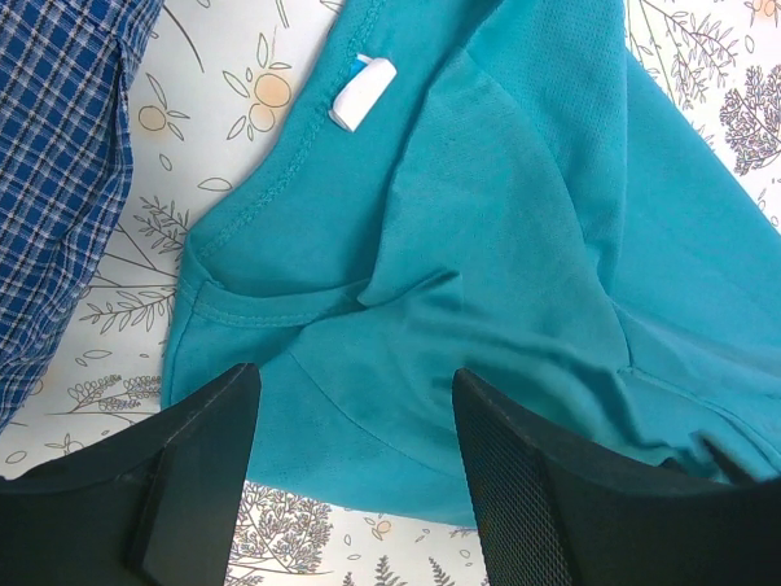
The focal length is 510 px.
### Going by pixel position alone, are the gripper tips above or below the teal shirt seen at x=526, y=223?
below

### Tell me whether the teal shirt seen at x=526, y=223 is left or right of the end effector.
right

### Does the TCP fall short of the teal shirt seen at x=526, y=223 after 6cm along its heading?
yes

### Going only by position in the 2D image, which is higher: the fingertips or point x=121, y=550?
the fingertips

